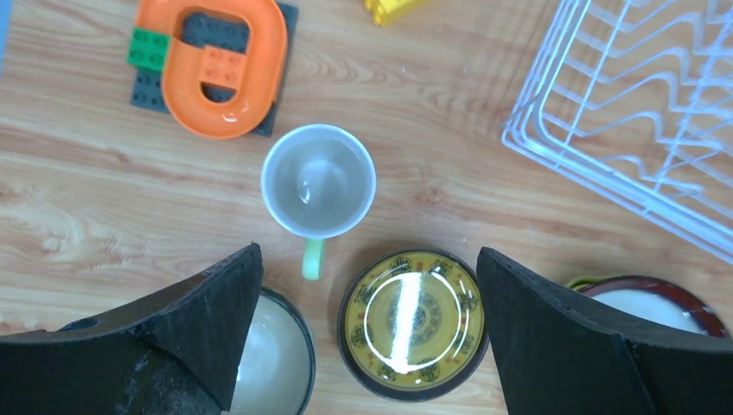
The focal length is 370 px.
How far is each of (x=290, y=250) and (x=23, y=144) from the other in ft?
0.84

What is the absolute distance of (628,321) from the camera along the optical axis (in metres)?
0.08

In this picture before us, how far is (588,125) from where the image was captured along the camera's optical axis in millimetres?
398

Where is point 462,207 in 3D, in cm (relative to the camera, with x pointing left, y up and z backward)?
(-9.1, 0.4, -38.3)

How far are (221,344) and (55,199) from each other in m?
0.34

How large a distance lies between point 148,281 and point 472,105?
0.36 m

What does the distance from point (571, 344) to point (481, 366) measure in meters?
0.34

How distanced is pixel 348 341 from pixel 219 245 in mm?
153

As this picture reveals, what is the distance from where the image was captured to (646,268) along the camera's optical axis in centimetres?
40.9

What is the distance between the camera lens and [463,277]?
366 mm

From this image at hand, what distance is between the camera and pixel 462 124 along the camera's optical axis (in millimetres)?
382

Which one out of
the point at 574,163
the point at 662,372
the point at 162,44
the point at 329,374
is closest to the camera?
the point at 662,372

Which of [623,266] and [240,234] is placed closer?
[240,234]

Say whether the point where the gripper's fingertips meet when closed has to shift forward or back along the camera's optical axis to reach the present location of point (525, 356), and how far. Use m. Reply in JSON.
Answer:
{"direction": "back", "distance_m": 0.047}

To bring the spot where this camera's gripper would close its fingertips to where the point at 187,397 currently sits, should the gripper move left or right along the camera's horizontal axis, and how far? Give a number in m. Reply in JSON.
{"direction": "left", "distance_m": 0.043}

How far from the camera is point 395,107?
37.3cm

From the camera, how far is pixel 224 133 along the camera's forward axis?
0.33 metres

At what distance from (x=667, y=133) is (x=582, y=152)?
111 millimetres

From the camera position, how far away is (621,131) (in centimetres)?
40.3

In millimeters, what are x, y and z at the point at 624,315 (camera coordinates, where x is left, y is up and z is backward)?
(-57, -23, -83)

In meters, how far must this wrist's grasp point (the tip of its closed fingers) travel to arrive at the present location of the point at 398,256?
0.21

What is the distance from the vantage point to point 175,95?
1.052 feet

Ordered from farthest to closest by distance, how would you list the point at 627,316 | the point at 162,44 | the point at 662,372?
the point at 162,44 > the point at 627,316 > the point at 662,372

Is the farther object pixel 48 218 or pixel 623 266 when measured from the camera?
pixel 623 266

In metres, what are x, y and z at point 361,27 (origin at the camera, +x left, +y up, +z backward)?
(0.011, 0.182, -0.368)

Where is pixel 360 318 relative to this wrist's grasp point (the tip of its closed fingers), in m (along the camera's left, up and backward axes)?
(0.010, -0.086, -0.209)

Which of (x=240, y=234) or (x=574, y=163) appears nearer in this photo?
(x=240, y=234)
